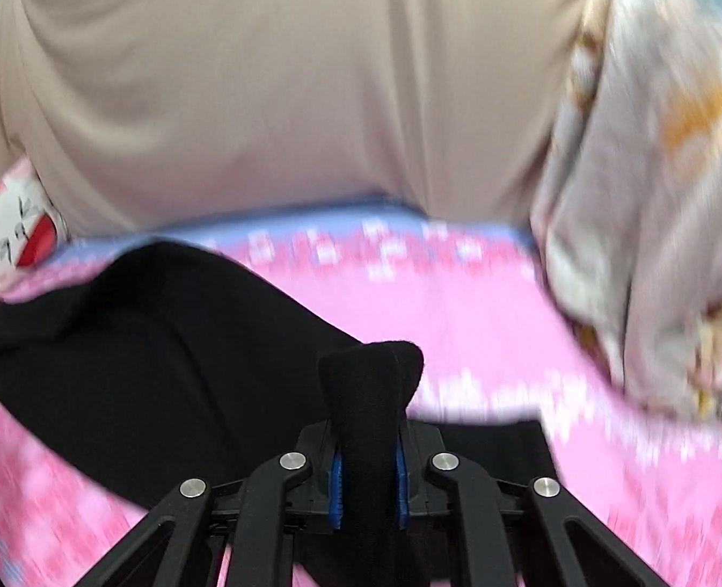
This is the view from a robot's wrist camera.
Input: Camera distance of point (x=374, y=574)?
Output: 0.083 m
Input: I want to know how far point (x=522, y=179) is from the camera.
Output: 0.418 m
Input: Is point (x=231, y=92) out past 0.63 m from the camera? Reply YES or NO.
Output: NO
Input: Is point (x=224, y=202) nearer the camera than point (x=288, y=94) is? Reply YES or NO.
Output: NO
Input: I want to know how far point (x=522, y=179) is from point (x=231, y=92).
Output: 0.436 m
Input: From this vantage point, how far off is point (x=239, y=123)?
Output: 0.419 m
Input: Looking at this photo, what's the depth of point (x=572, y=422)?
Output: 0.203 m
